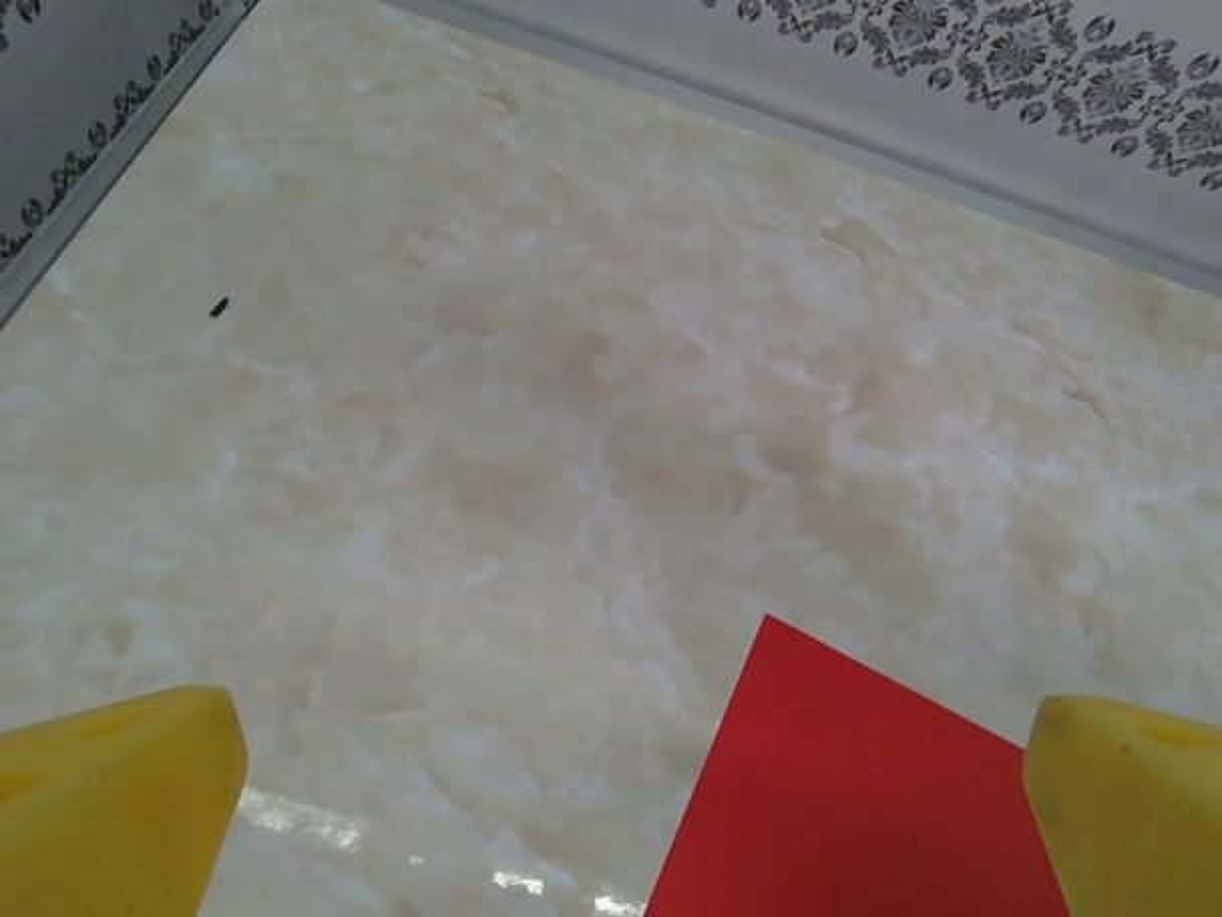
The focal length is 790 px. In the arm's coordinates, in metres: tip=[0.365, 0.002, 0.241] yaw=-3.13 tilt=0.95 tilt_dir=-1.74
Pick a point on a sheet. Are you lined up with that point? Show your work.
Sheet: at (867, 797)
Where the gripper would land if lowered straight down: (479, 807)
Gap right in the image: about 0.153 m
Gap up in the image: about 0.006 m
Image right, in the arm's axes = (cos(yaw), sin(yaw)) = (cos(-3.13), sin(-3.13)) = (-1.000, -0.012)
Image up, in the arm's axes = (-sin(yaw), cos(yaw)) = (0.012, -1.000)
Move = gap right * image right + gap up * image up = 0.153 * (-1.000, -0.012) + 0.006 * (0.012, -1.000) = (-0.153, -0.008) m
New position = tip + move = (0.365, 0.002) + (-0.153, -0.008) = (0.212, -0.006) m
Distance to move = sqrt((-0.153)^2 + (-0.008)^2) = 0.153 m
Lined up (within 0.02 m)? 0.153 >= 0.02, so no
